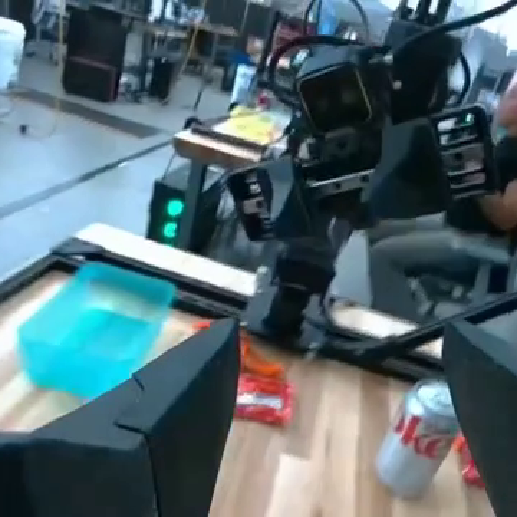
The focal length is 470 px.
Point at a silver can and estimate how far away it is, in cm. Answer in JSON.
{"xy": [418, 443], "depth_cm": 48.4}
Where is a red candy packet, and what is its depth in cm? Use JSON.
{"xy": [264, 394], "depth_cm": 59.5}
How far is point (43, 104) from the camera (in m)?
4.817
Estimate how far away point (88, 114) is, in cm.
496.2
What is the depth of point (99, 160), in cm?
382.7
